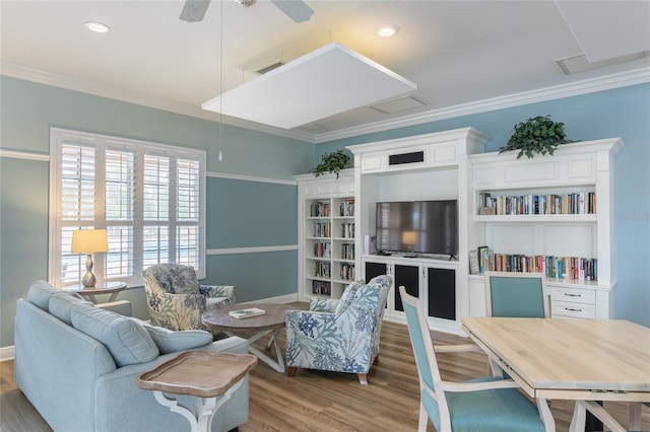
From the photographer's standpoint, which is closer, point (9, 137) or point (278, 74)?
point (278, 74)

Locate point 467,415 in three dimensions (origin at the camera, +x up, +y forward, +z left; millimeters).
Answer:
(-923, 1791, -660)

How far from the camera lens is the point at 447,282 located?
4762 mm

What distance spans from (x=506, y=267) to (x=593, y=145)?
5.29 feet

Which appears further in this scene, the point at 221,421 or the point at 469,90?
the point at 469,90

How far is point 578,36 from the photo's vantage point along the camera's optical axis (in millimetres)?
2553

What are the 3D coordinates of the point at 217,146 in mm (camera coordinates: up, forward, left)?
(997, 5547, 1535)

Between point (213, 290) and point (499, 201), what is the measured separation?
11.8 feet

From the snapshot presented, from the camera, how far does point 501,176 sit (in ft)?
14.8

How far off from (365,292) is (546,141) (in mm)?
2545

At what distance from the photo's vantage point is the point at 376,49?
3.52 m

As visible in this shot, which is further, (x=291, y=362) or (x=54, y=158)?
(x=54, y=158)

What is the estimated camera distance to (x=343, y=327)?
3252 millimetres

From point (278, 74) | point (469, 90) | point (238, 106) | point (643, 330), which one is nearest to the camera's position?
point (643, 330)

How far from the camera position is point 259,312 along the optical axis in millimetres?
3764

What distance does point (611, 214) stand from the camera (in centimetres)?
400

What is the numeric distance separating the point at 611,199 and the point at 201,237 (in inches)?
191

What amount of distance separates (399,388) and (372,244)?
2697 millimetres

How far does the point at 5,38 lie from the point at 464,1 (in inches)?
149

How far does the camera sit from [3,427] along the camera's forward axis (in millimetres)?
2533

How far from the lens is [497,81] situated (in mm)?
4309

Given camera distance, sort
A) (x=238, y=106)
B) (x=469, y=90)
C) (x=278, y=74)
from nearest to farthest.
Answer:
(x=278, y=74) < (x=238, y=106) < (x=469, y=90)

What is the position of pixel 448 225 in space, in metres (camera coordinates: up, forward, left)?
(-0.12, 4.92, -1.57)
